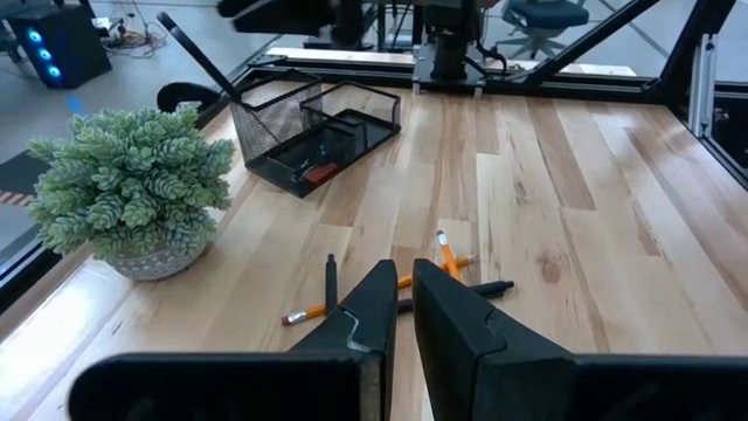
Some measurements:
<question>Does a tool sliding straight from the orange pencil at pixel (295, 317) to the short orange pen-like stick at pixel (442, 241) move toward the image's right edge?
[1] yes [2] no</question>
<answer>[1] yes</answer>
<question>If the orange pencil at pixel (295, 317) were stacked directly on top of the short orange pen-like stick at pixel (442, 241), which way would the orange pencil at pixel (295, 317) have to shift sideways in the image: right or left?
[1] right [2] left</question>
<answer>[1] right</answer>
